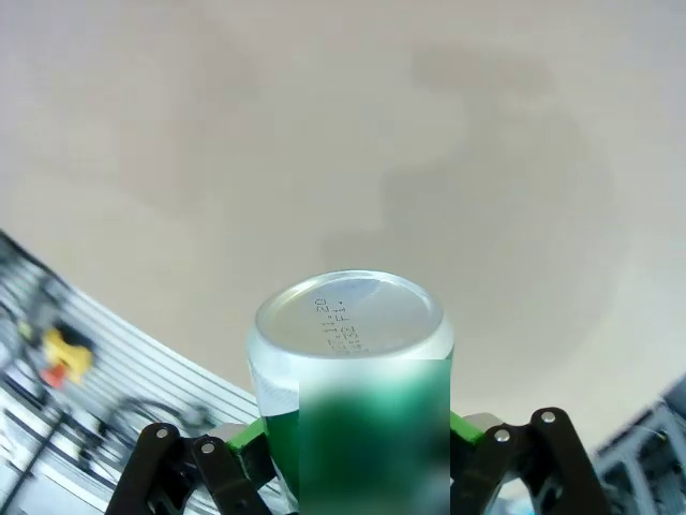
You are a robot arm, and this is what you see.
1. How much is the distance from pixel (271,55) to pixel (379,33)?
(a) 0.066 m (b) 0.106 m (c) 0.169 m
a
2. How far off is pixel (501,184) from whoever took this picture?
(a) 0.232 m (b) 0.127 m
a
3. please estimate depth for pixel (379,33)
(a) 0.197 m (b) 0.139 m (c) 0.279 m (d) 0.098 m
a
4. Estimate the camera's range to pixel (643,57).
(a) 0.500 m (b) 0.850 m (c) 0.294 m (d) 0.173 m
d
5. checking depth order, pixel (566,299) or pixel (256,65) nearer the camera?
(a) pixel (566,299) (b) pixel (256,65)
b
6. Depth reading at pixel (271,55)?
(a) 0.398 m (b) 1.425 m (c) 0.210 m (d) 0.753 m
c
